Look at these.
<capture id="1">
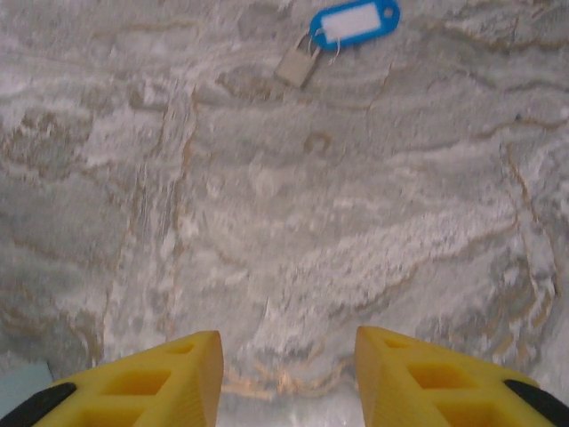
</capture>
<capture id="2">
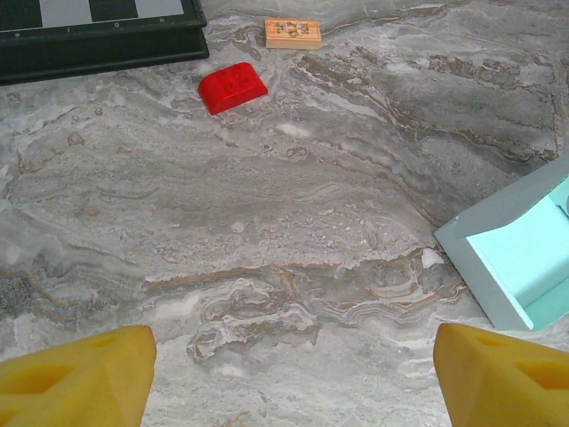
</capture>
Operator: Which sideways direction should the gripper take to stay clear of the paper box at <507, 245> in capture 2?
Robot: left
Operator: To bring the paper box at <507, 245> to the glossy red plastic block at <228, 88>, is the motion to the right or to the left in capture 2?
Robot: left
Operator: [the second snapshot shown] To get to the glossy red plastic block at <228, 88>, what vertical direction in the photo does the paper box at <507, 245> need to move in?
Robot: up
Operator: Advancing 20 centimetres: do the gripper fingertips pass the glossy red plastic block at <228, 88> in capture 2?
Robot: no
